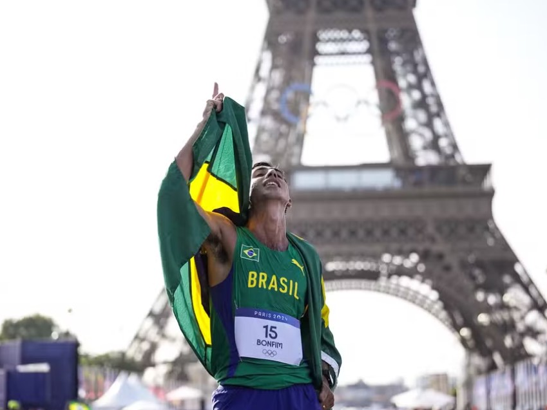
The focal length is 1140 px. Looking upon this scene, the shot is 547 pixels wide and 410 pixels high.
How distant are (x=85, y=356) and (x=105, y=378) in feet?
108

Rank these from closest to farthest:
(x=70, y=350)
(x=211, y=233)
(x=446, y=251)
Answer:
1. (x=211, y=233)
2. (x=70, y=350)
3. (x=446, y=251)

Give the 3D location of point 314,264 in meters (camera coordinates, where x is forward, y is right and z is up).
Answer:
(4.98, 0.18, -0.26)

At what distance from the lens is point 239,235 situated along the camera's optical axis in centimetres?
478

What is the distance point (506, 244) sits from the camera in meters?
43.4

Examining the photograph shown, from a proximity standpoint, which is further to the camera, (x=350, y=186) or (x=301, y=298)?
(x=350, y=186)

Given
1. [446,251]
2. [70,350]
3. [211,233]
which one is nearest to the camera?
[211,233]

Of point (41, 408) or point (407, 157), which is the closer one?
point (41, 408)

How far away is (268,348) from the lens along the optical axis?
459cm

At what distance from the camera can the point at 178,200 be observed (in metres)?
4.45

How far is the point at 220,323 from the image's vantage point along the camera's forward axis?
471 centimetres

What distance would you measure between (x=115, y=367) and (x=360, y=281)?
11877 mm

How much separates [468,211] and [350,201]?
15.6 feet

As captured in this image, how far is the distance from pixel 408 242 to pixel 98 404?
70.5ft

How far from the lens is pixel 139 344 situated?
146ft

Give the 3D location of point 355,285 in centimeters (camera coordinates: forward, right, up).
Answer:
(5278, 378, -372)

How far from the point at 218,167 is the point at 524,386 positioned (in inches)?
1336

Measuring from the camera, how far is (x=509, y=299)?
4357 centimetres

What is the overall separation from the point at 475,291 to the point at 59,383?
73.3 feet

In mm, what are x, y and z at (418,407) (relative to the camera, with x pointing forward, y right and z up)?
(34523, 4382, -6115)

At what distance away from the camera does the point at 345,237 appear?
45.9 metres

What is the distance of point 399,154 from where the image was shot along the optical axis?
48.6m
